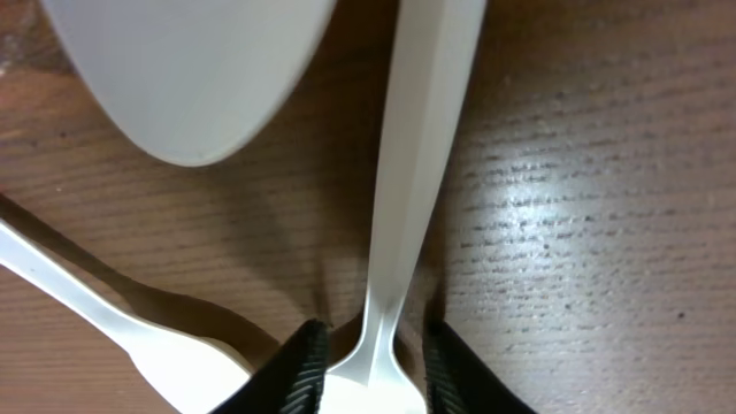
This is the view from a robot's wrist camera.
**Looking at this photo, is the spot at (44, 340) farther from the camera than the spot at (714, 116)? Return a boolean.**
true

**What's the depth of the spot at (443, 245) in this frame?**
The distance from the camera to the spot at (443, 245) comes out to 8cm.

**distance camera the spot at (255, 361)**
The spot at (255, 361) has a depth from the camera of 11cm.

**How far away does the spot at (21, 105) sit from the point where this was shot?**
The picture puts the spot at (21, 105) at a depth of 7cm.

**Does the gap between the lens and the spot at (584, 205) exceed 16cm? Return a boolean.**
false

**is the spot at (696, 177) further away than 10cm from cam
Return a boolean.**
false

